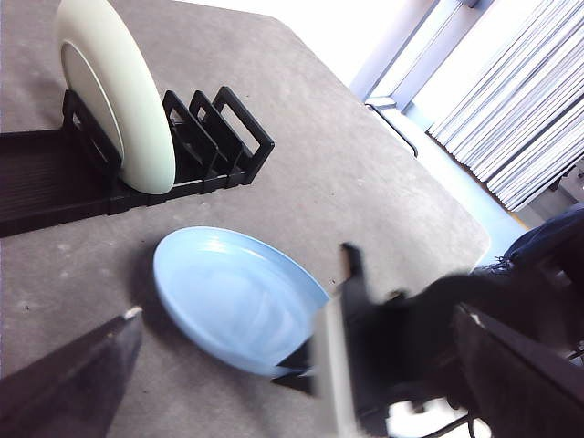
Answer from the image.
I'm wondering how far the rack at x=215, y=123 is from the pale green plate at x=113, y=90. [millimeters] Approximately 262 millimeters.
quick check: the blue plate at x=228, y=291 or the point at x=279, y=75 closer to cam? The nearer one is the blue plate at x=228, y=291.
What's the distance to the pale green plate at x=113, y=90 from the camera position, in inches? The depth is 13.3 inches.
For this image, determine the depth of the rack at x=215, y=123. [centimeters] 59.5 centimeters from the camera.
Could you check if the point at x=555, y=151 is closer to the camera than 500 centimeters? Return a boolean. true
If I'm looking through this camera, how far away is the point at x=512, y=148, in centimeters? Around 336.2 centimeters.
